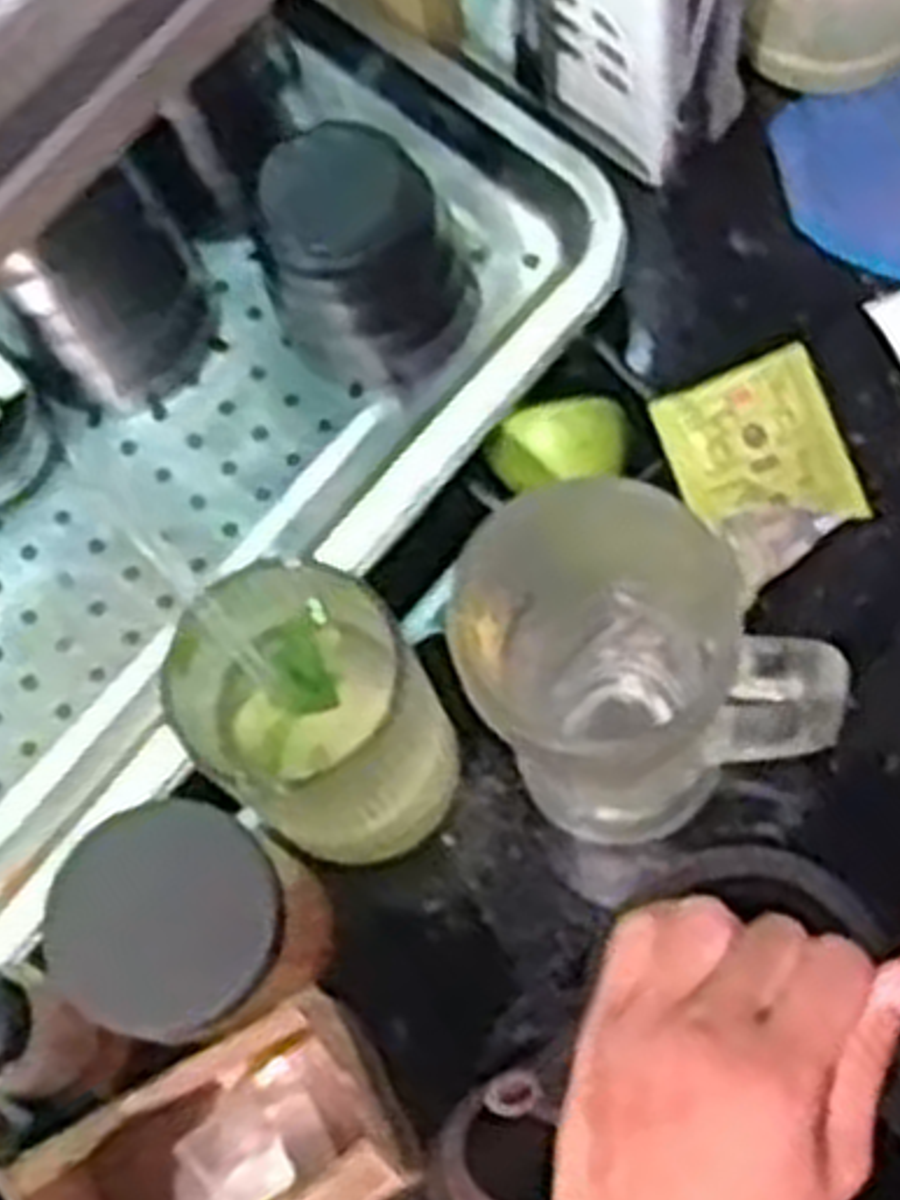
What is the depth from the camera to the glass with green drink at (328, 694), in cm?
59.5
